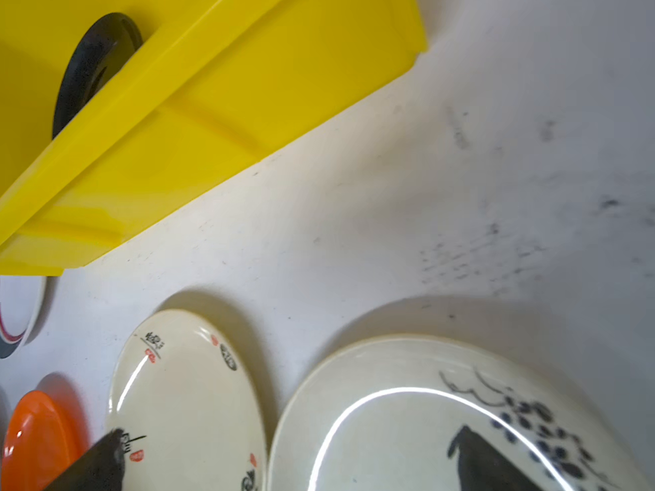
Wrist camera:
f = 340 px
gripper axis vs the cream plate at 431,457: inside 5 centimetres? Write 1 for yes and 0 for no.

0

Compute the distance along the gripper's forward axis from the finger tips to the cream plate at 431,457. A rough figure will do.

3 centimetres

